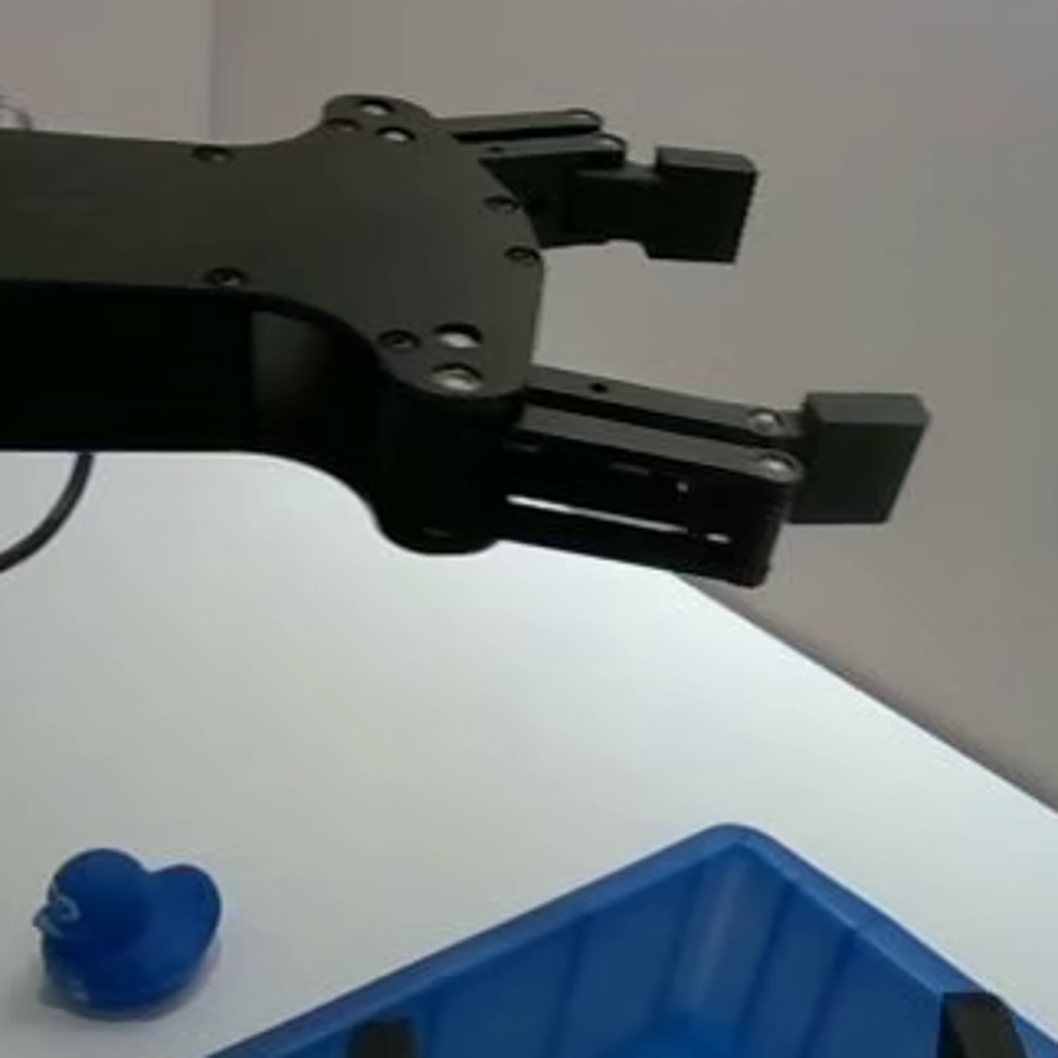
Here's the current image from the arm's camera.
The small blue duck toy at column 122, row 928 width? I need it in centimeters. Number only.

4.8

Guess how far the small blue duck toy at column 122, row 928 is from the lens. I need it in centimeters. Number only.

36.8

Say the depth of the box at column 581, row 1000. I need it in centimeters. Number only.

35.1

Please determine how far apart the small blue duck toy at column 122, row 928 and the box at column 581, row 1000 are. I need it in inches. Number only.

5.3

